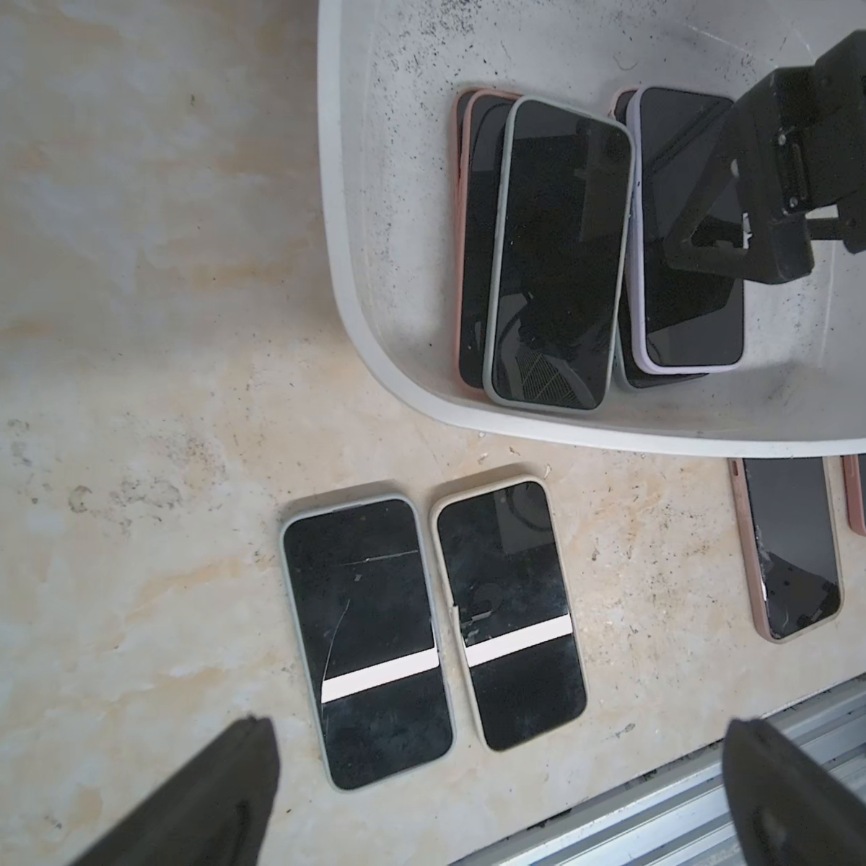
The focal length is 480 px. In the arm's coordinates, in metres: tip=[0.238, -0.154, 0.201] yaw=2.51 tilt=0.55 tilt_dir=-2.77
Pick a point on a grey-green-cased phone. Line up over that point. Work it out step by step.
Grey-green-cased phone: pixel (555, 256)
Going straight down, the gripper lands at: (380, 547)
Error right in the image ≈ 0.085 m
Error up in the image ≈ 0.144 m
Image right, in the arm's axes = (cos(yaw), sin(yaw)) = (cos(2.51), sin(2.51)) = (-0.807, 0.590)
Image up, in the arm's axes = (-sin(yaw), cos(yaw)) = (-0.590, -0.807)
Move = error right × image right + error up × image up = 0.085 × (-0.807, 0.590) + 0.144 × (-0.590, -0.807) = (-0.154, -0.066) m
New position = tip + move = (0.238, -0.154) + (-0.154, -0.066) = (0.084, -0.220) m
Distance to move = √((-0.154)² + (-0.066)²) = 0.168 m
Lined up before the move (within 0.02 m)? 0.168 ≥ 0.02, so no
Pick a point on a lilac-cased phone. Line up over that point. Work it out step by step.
Lilac-cased phone: pixel (693, 322)
Going straight down, the gripper lands at: (380, 547)
Error right in the image ≈ 0.174 m
Error up in the image ≈ 0.119 m
Image right, in the arm's axes = (cos(yaw), sin(yaw)) = (cos(2.51), sin(2.51)) = (-0.807, 0.590)
Image up, in the arm's axes = (-sin(yaw), cos(yaw)) = (-0.590, -0.807)
Move = error right × image right + error up × image up = 0.174 × (-0.807, 0.590) + 0.119 × (-0.590, -0.807) = (-0.211, 0.007) m
New position = tip + move = (0.238, -0.154) + (-0.211, 0.007) = (0.027, -0.147) m
Distance to move = √((-0.211)² + 0.007²) = 0.211 m
Lined up before the move (within 0.02 m)? 0.211 ≥ 0.02, so no
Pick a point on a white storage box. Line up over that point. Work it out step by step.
White storage box: pixel (333, 224)
Going straight down, the gripper lands at: (380, 547)
Error right in the image ≈ -0.025 m
Error up in the image ≈ 0.133 m
Image right, in the arm's axes = (cos(yaw), sin(yaw)) = (cos(2.51), sin(2.51)) = (-0.807, 0.590)
Image up, in the arm's axes = (-sin(yaw), cos(yaw)) = (-0.590, -0.807)
Move = error right × image right + error up × image up = -0.025 × (-0.807, 0.590) + 0.133 × (-0.590, -0.807) = (-0.058, -0.122) m
New position = tip + move = (0.238, -0.154) + (-0.058, -0.122) = (0.180, -0.276) m
Distance to move = √((-0.058)² + (-0.122)²) = 0.135 m
Lined up before the move (within 0.02 m)? 0.135 ≥ 0.02, so no
